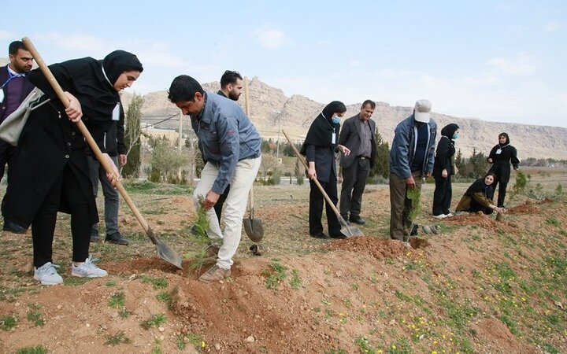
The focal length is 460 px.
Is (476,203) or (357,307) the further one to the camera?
(476,203)

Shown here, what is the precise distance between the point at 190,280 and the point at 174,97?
1.41 meters

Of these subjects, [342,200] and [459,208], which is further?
[459,208]

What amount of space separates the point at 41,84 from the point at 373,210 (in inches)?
277

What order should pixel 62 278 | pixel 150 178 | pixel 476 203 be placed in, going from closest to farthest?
pixel 62 278 → pixel 476 203 → pixel 150 178

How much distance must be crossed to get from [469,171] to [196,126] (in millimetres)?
27966

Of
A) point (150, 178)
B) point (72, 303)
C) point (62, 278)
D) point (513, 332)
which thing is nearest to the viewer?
point (72, 303)

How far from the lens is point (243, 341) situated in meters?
3.25

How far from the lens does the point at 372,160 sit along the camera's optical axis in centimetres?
763

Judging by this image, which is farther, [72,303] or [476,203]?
[476,203]

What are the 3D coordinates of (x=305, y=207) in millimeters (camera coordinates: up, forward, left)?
(-593, 8961, -424)

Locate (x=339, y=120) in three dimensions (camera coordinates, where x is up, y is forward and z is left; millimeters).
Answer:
(781, 6355, -771)

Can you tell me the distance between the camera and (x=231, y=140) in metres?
3.59

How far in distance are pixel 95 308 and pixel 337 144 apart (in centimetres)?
423

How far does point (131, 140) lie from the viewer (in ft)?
70.7

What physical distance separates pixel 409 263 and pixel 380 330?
5.34 ft

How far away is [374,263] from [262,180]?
59.8 feet

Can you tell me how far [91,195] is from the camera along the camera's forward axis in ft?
12.1

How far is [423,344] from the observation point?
3.95m

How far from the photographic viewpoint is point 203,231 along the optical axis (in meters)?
3.78

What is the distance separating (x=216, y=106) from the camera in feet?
11.9

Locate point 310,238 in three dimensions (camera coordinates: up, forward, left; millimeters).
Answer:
(-858, 6359, -377)

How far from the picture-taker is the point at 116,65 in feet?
11.3
